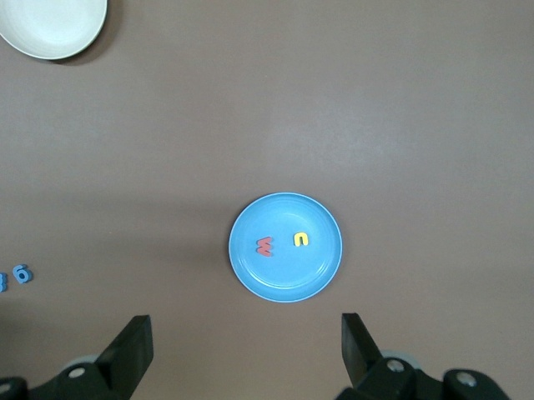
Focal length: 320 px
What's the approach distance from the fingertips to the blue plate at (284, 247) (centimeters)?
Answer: 41.2 cm
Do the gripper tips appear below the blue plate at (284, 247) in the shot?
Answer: yes
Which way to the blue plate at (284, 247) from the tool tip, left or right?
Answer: right
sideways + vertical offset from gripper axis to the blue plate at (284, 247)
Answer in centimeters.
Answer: 4.4 cm to the right; 7.2 cm down
